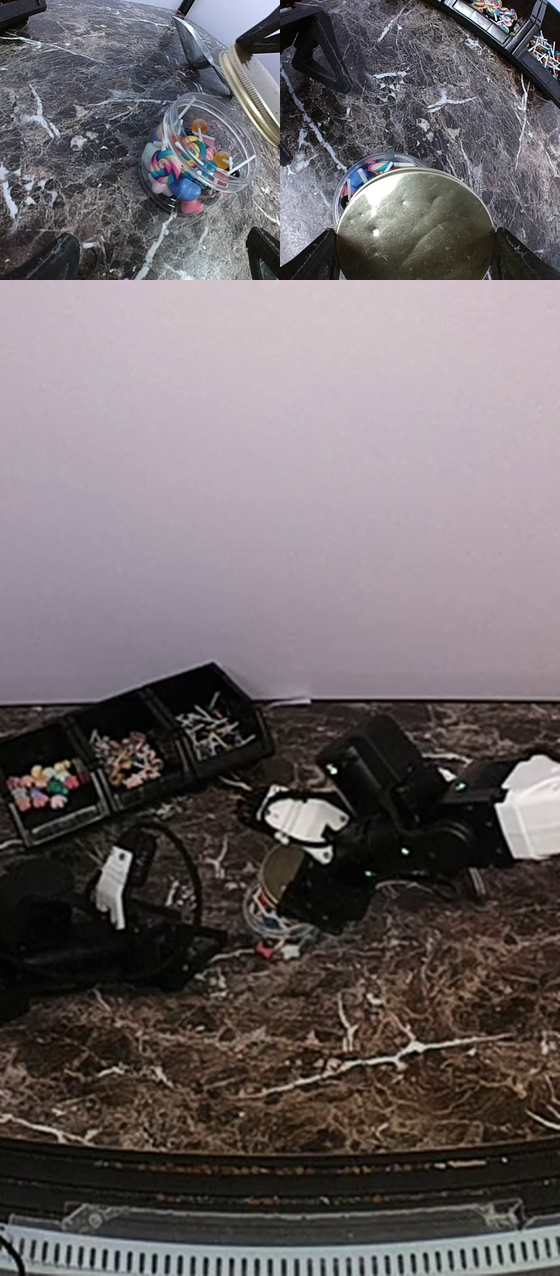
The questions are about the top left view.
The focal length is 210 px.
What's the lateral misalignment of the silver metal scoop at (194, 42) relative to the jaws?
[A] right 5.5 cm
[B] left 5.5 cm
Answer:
[A]
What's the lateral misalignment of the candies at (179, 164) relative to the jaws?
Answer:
Right 1.1 cm.
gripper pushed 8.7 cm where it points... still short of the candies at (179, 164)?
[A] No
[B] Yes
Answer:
[A]
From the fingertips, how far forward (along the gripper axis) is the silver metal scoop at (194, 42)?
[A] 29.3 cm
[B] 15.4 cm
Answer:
[A]
